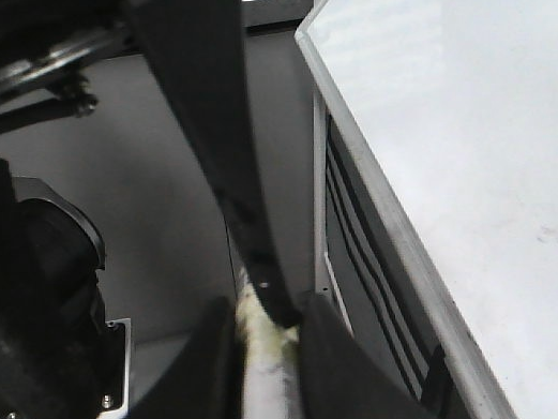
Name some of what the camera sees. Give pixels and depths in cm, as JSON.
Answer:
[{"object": "marker", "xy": [268, 408], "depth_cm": 8.1}, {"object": "whiteboard", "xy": [482, 107], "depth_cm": 38.2}]

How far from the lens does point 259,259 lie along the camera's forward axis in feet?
0.307

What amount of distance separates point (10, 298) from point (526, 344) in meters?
0.269

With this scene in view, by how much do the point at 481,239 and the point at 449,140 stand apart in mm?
90

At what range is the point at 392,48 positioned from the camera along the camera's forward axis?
504 mm

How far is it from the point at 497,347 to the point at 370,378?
0.250m

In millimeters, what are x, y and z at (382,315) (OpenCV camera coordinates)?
(117, 120, 600)

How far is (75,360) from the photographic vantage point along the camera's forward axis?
12.2 centimetres

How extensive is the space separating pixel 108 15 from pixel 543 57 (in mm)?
332

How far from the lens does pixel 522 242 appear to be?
315mm

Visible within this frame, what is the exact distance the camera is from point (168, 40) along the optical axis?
93 millimetres

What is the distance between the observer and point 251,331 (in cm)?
9.7

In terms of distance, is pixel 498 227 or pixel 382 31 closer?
pixel 498 227

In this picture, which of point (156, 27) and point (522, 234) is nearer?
point (156, 27)

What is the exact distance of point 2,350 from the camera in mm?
105

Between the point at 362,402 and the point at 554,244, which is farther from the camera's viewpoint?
the point at 554,244

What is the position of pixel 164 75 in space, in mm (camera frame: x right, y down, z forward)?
(-21, -24, 94)

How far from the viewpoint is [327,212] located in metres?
0.869
